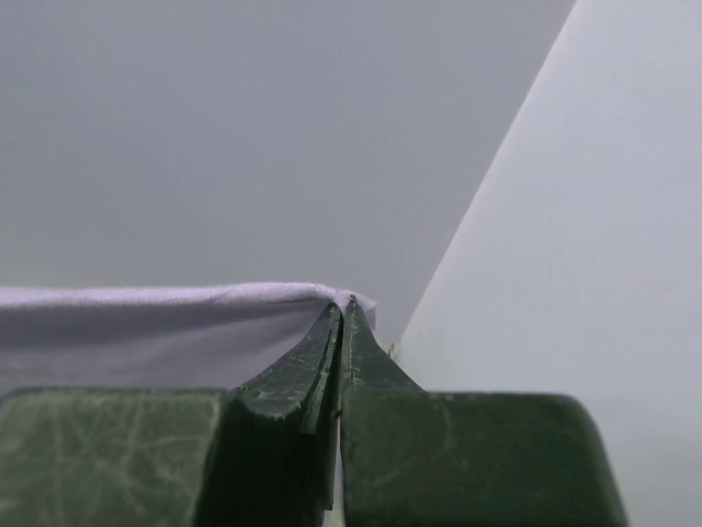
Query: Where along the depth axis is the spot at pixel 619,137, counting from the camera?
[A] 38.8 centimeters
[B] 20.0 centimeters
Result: A
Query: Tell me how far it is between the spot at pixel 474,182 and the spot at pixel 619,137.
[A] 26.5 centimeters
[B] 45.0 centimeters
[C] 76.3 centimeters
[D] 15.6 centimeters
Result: A
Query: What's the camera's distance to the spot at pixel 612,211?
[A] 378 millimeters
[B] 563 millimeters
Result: A
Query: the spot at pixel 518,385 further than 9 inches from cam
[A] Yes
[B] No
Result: A
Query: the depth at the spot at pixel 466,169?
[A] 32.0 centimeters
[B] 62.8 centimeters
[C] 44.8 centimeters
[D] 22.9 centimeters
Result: B
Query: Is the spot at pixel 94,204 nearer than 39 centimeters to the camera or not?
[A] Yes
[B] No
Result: B
